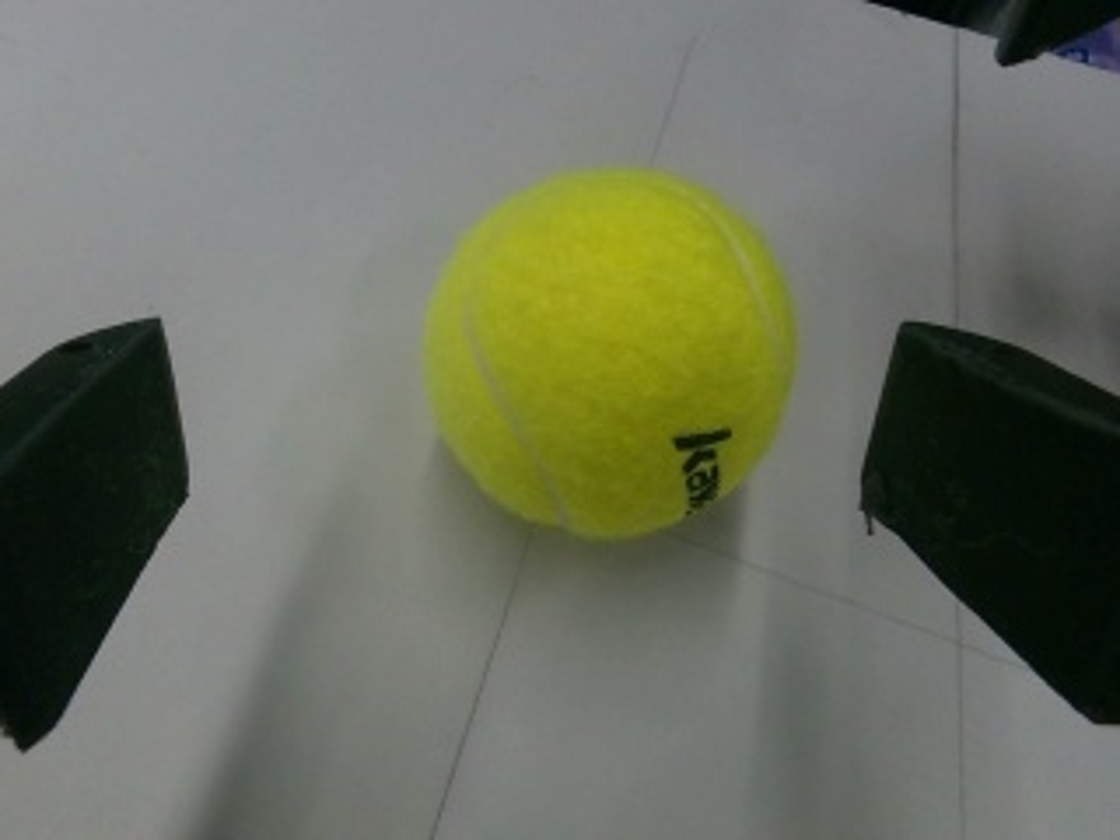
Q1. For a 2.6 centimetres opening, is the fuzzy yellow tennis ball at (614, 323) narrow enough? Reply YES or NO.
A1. NO

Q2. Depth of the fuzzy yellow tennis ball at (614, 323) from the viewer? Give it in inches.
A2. around 4.4 inches

